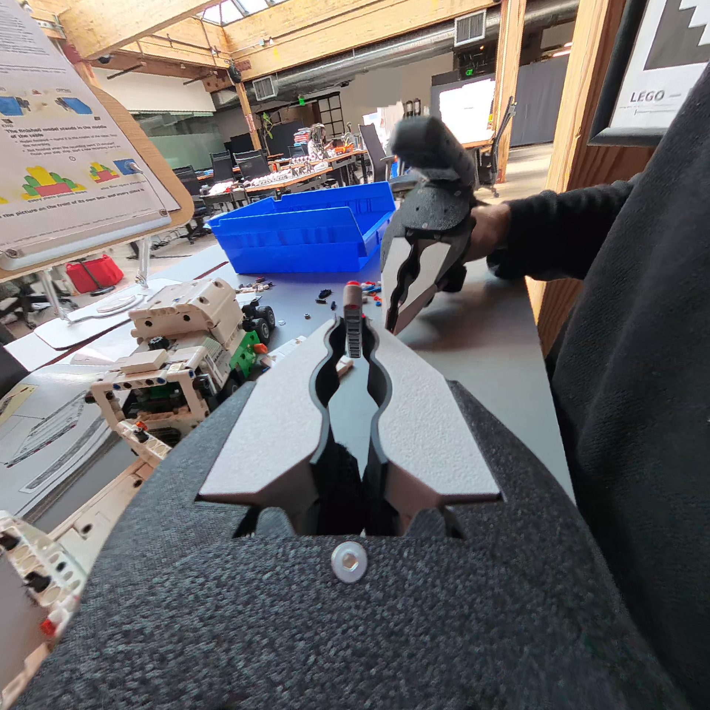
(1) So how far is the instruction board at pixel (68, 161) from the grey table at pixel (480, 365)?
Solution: Approx. 0.607 meters.
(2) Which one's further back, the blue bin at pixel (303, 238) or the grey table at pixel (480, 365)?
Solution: The blue bin.
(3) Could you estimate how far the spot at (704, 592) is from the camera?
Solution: Approx. 0.114 meters.
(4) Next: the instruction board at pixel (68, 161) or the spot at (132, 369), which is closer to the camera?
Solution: The spot at (132, 369).
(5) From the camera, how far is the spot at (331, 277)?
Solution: Approx. 0.497 meters.
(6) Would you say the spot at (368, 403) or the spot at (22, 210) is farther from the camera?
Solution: The spot at (22, 210).
